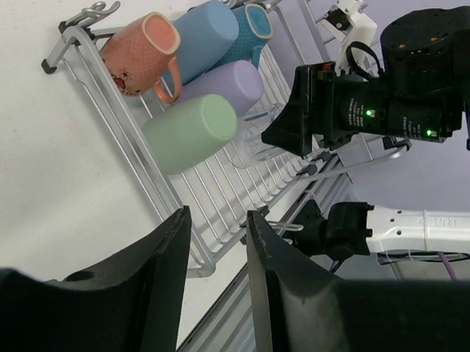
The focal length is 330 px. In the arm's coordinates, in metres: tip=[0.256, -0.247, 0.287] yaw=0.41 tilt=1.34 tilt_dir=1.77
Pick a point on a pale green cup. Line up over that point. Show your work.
Pale green cup: pixel (193, 128)
Where the gripper would land: (46, 264)
Offset right in the image ~ 0.075 m
Offset up in the image ~ 0.130 m
Image right, in the arm's axes = (cos(yaw), sin(yaw)) = (cos(0.41), sin(0.41)) = (0.917, 0.399)
Image up, in the arm's axes = (-sin(yaw), cos(yaw)) = (-0.399, 0.917)
Move = offset right * image right + offset up * image up = 0.075 * (0.917, 0.399) + 0.130 * (-0.399, 0.917) = (0.017, 0.149) m
Target = tip + move = (0.256, -0.247) + (0.017, 0.149) = (0.273, -0.098) m
Distance to move = sqrt(0.017**2 + 0.149**2) = 0.150 m
Lined up before moving (within 0.02 m)? 0.150 >= 0.02, so no
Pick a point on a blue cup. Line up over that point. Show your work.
Blue cup: pixel (208, 29)
Where the gripper would land: (46, 264)
Offset right in the image ~ 0.080 m
Offset up in the image ~ 0.259 m
Image right, in the arm's axes = (cos(yaw), sin(yaw)) = (cos(0.41), sin(0.41)) = (0.917, 0.399)
Image up, in the arm's axes = (-sin(yaw), cos(yaw)) = (-0.399, 0.917)
Move = offset right * image right + offset up * image up = 0.080 * (0.917, 0.399) + 0.259 * (-0.399, 0.917) = (-0.030, 0.269) m
Target = tip + move = (0.256, -0.247) + (-0.030, 0.269) = (0.226, 0.022) m
Distance to move = sqrt((-0.030)**2 + 0.269**2) = 0.271 m
Lined up before moving (within 0.02 m)? 0.271 >= 0.02, so no
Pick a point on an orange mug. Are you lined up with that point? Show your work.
Orange mug: pixel (137, 55)
Where the gripper would land: (46, 264)
Offset right in the image ~ 0.015 m
Offset up in the image ~ 0.204 m
Image right, in the arm's axes = (cos(yaw), sin(yaw)) = (cos(0.41), sin(0.41)) = (0.917, 0.399)
Image up, in the arm's axes = (-sin(yaw), cos(yaw)) = (-0.399, 0.917)
Move = offset right * image right + offset up * image up = 0.015 * (0.917, 0.399) + 0.204 * (-0.399, 0.917) = (-0.068, 0.193) m
Target = tip + move = (0.256, -0.247) + (-0.068, 0.193) = (0.188, -0.054) m
Distance to move = sqrt((-0.068)**2 + 0.193**2) = 0.205 m
Lined up (within 0.02 m)? 0.205 >= 0.02, so no
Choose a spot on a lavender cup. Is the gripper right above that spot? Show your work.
Lavender cup: pixel (236, 80)
Where the gripper would land: (46, 264)
Offset right in the image ~ 0.121 m
Offset up in the image ~ 0.207 m
Image right, in the arm's axes = (cos(yaw), sin(yaw)) = (cos(0.41), sin(0.41)) = (0.917, 0.399)
Image up, in the arm's axes = (-sin(yaw), cos(yaw)) = (-0.399, 0.917)
Move = offset right * image right + offset up * image up = 0.121 * (0.917, 0.399) + 0.207 * (-0.399, 0.917) = (0.028, 0.238) m
Target = tip + move = (0.256, -0.247) + (0.028, 0.238) = (0.284, -0.009) m
Distance to move = sqrt(0.028**2 + 0.238**2) = 0.240 m
Lined up (within 0.02 m)? 0.240 >= 0.02, so no
